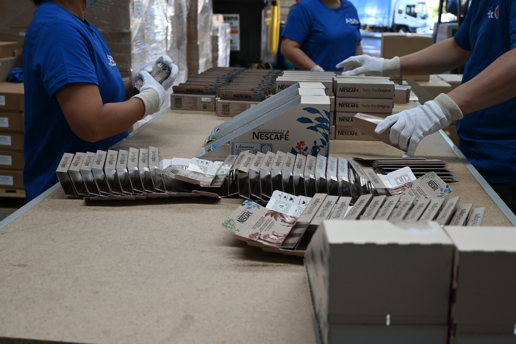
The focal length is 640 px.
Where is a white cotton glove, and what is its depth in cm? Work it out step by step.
Position in the image: (420, 122)
Endpoints: (375, 132), (457, 105)
Span in the image = √((457 − 375)² + (132 − 105)²) = 86 px
True span ≈ 22.7 cm
Distance from the camera = focal length × true span / span in the image = 640 × 22.7 / 86 = 168.9 cm
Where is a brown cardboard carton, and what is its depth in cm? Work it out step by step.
Position in the image: (364, 88)
Endpoints: (337, 86), (393, 89)
Span in the image = √((393 − 337)² + (89 − 86)²) = 56 px
True span ≈ 17.4 cm
Distance from the camera = focal length × true span / span in the image = 640 × 17.4 / 56 = 198.9 cm
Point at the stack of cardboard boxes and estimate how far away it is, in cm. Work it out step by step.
Position in the image: (361, 103)
Endpoints: (335, 137), (385, 77)
Span in the image = √((385 − 335)² + (137 − 77)²) = 78 px
True span ≈ 24.1 cm
Distance from the camera = focal length × true span / span in the image = 640 × 24.1 / 78 = 197.7 cm
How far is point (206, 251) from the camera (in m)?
1.333
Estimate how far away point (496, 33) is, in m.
1.796
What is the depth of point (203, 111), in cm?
233.6
